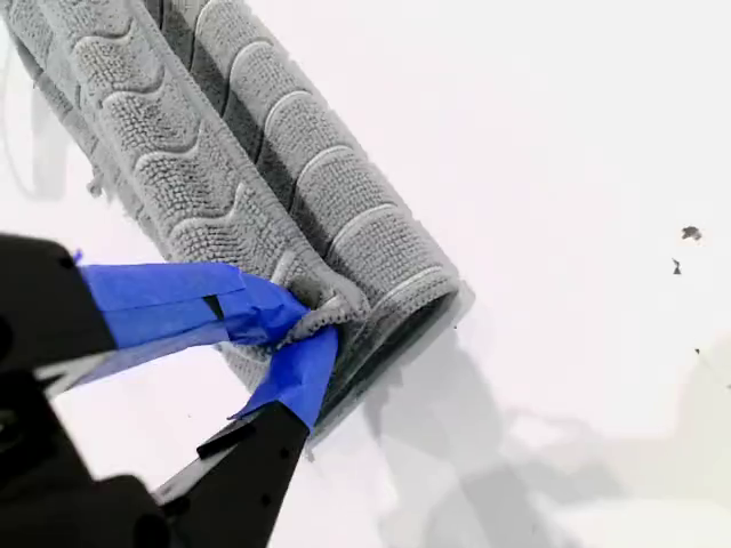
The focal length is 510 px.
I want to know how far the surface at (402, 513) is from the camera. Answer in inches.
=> 7.4 in.
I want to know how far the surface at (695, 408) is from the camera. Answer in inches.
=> 5.4 in.
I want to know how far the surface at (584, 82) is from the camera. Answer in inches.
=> 5.4 in.
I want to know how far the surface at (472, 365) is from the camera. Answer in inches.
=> 6.5 in.
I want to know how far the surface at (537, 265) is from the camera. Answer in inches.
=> 6.0 in.
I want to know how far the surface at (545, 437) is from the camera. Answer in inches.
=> 6.3 in.
